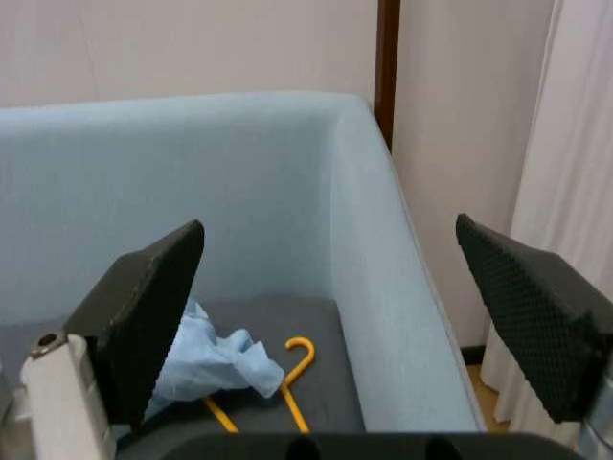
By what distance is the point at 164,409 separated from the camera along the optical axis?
0.480 meters

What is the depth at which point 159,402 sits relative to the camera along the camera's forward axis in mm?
459

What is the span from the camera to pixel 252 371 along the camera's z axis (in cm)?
46.1
